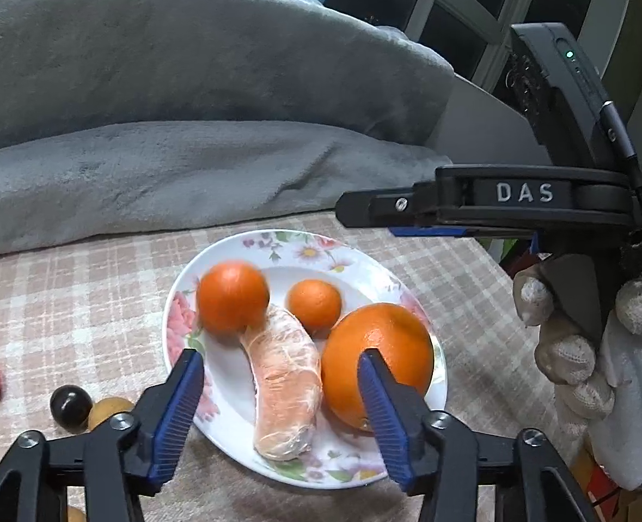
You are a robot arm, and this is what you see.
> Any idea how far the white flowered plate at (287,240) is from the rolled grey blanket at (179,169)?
10.7 centimetres
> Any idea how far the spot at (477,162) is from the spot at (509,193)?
58.6 centimetres
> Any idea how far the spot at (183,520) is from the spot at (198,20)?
32.8 centimetres
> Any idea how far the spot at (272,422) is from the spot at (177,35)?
27.0 centimetres
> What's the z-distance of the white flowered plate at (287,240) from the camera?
25.1 centimetres
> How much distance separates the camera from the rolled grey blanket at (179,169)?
24.7 centimetres
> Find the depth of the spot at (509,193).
10.0 centimetres
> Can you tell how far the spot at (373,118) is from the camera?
37.7 centimetres
